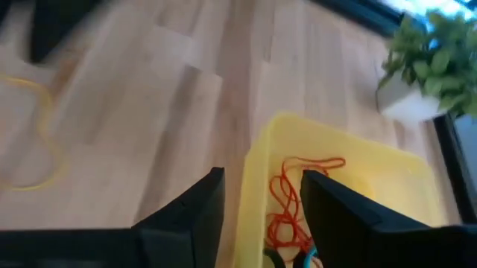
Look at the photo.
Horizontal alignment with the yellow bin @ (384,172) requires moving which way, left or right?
right

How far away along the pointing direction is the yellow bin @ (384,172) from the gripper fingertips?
14.2 centimeters

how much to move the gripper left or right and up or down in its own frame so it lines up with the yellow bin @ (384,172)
14.9 centimeters to the right, 7.8 centimeters down

